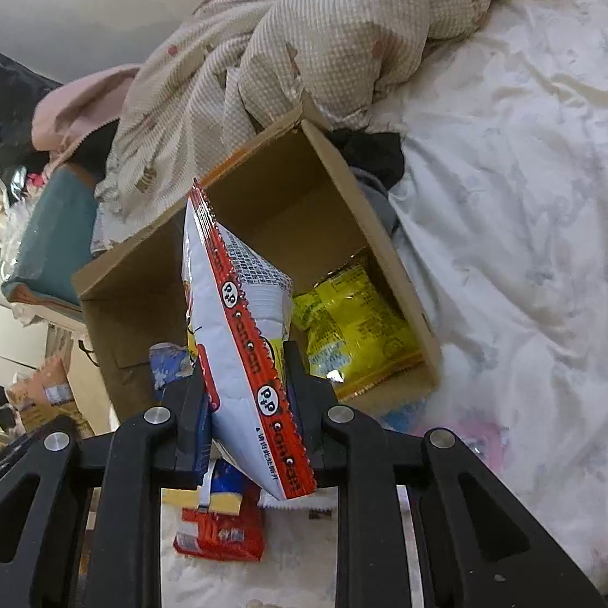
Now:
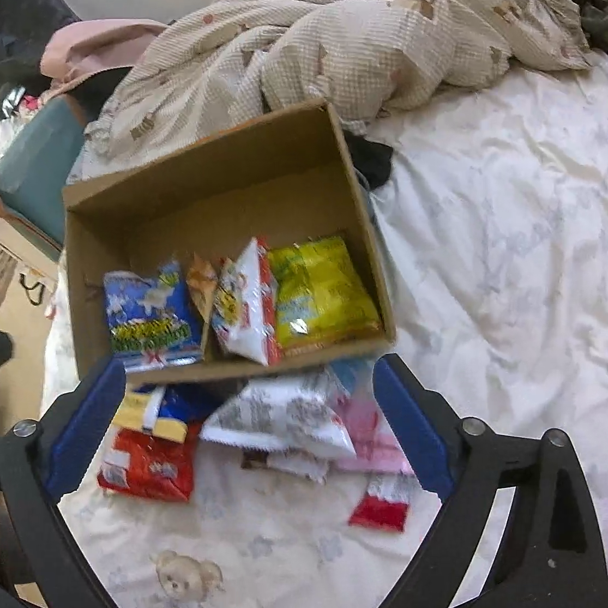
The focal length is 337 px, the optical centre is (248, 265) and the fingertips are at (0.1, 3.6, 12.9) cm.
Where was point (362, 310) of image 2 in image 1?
[400, 341]
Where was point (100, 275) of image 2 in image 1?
[139, 351]
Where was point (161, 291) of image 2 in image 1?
[190, 361]
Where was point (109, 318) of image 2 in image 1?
[157, 394]
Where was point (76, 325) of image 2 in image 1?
[119, 411]
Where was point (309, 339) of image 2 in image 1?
[351, 387]
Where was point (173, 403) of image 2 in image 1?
[226, 474]
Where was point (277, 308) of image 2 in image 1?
[309, 361]
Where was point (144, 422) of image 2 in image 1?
[199, 500]
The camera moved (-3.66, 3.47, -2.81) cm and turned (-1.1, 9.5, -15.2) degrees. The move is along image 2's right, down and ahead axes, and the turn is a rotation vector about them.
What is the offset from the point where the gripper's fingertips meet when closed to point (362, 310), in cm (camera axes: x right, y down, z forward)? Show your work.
Same point in image 1: (400, 341)
Lens distortion: too large to triangulate
Depth ≈ 26.0 cm
Right of the camera ≈ 9.2 cm
Down from the camera ≈ 3.6 cm
From the fingertips = (right, down, depth) − fingertips = (9.2, 3.6, 26.0) − (0.1, 3.6, 12.9) = (9.1, 0.0, 13.1) cm
Between the fingers? no
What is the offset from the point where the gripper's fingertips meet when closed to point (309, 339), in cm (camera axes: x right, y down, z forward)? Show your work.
Same point in image 1: (351, 387)
Lens distortion: too large to triangulate
Depth ≈ 25.8 cm
Right of the camera ≈ 4.8 cm
Down from the camera ≈ 5.8 cm
From the fingertips = (right, down, depth) − fingertips = (4.8, 5.8, 25.8) − (0.1, 3.6, 12.9) = (4.7, 2.2, 12.9) cm
Between the fingers? no
